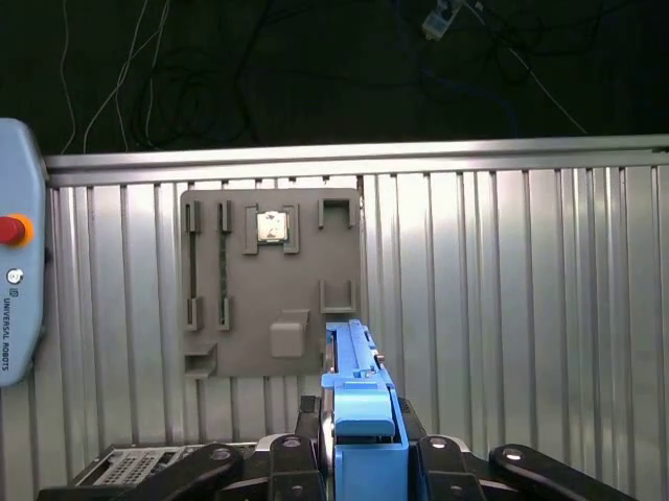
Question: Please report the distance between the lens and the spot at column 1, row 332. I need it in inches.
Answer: 17.6

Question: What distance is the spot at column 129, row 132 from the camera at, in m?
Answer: 1.319

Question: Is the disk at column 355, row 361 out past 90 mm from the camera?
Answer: Yes.

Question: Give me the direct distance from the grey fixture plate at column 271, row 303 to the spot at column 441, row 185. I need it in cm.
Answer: 24.6

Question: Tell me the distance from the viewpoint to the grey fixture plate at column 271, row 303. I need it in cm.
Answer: 48.4

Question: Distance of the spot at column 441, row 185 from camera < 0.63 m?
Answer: Yes.

